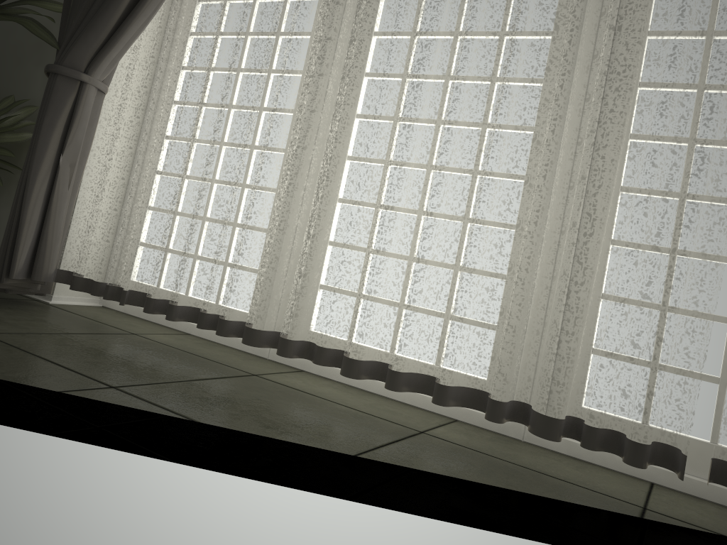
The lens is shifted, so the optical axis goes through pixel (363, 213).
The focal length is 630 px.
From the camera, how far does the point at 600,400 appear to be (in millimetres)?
1560

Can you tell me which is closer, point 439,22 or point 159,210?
point 439,22

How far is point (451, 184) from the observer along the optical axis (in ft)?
6.14

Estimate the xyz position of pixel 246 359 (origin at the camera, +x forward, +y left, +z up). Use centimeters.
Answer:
(233, 44, -54)

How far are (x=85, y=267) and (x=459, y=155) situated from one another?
1.59m

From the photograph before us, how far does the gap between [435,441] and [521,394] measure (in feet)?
0.88

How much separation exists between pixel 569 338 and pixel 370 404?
0.71m

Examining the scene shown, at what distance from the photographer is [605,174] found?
1619 mm

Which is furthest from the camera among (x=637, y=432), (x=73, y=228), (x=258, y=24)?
(x=73, y=228)

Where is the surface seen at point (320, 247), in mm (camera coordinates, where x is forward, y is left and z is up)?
(2012, 138, -109)

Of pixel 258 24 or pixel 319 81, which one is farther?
pixel 258 24

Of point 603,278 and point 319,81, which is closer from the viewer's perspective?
point 603,278

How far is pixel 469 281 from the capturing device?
175cm

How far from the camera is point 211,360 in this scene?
2174mm

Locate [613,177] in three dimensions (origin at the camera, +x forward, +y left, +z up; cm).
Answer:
(162, -65, 9)

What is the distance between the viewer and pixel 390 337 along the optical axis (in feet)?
6.30

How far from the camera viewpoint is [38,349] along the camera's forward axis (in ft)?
5.95

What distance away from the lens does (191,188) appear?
2.36 metres

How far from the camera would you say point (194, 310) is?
2298 mm

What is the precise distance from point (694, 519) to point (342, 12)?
1779 mm

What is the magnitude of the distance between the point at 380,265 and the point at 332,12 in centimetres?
90

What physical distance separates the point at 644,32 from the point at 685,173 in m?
0.40

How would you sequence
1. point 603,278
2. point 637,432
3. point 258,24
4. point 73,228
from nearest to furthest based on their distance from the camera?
point 637,432, point 603,278, point 258,24, point 73,228
